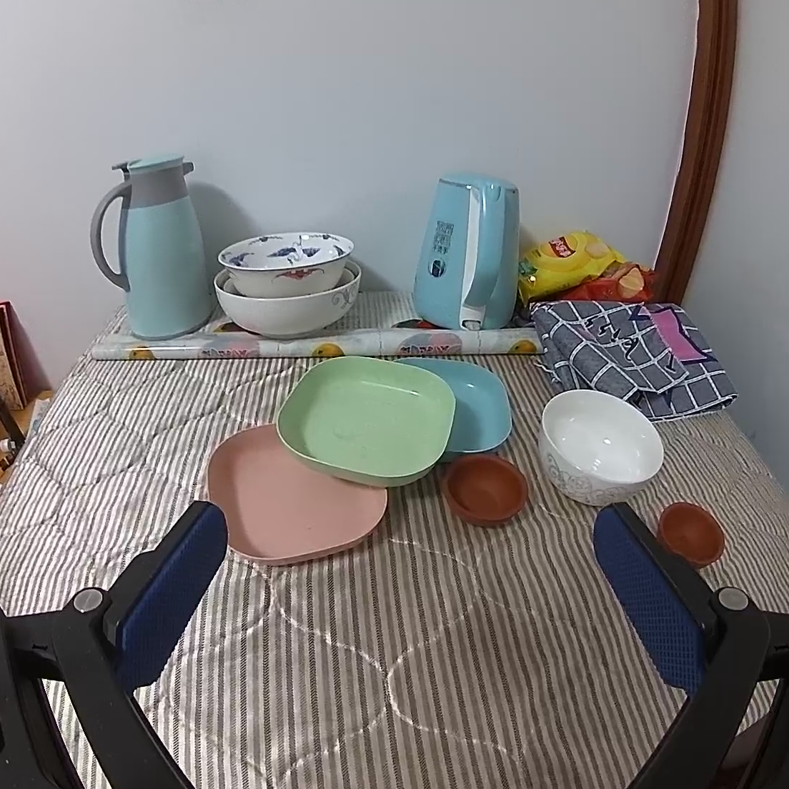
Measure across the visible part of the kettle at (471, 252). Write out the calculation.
Real size: about 12.9 cm
Edge pixels: (422, 247), (517, 257)
Size in pixels = sqrt((517 - 422)^2 + (257 - 247)^2) = 96 px
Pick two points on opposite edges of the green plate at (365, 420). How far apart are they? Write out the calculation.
Real size: about 14.7 cm
Edge pixels: (284, 402), (448, 438)
Size in pixels = sqrt((448 - 284)^2 + (438 - 402)^2) = 168 px
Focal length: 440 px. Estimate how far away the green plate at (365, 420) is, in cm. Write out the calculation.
Distance from the camera = focal length * real size / size in pixels = 440 * 14.7 / 168 = 38.5 cm
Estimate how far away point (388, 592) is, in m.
0.300
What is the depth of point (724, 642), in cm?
5.3
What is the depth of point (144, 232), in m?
0.457
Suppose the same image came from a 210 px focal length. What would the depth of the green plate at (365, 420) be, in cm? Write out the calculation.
Distance from the camera = focal length * real size / size in pixels = 210 * 14.7 / 168 = 18.4 cm
